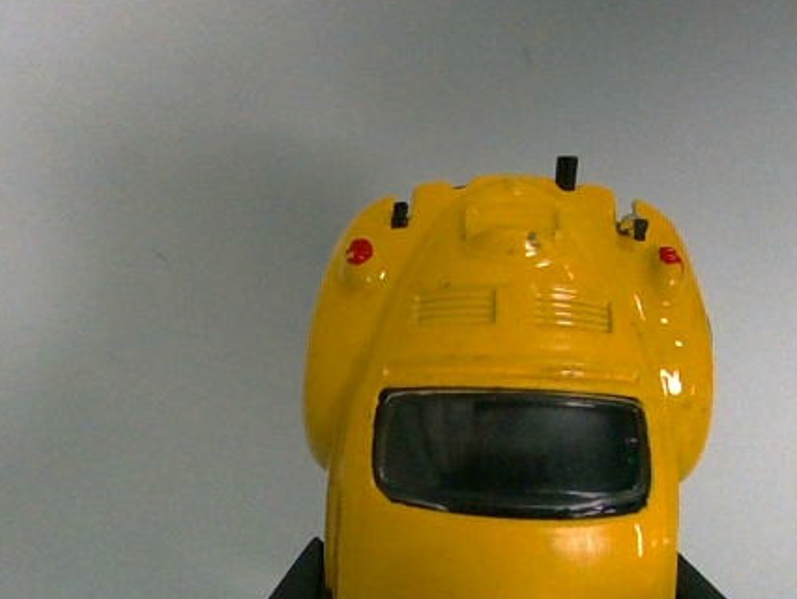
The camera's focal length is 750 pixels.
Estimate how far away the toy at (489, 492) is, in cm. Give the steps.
True size: about 3.6 cm
Endpoints: (328, 492), (678, 492)
Size in the image = 678 - 328 = 350 px
Distance = focal length * true size / size in the image = 750 * 3.6 / 350 = 7.7 cm
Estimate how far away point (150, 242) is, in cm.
18.9
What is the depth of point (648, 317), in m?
0.082
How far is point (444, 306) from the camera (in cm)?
7.8
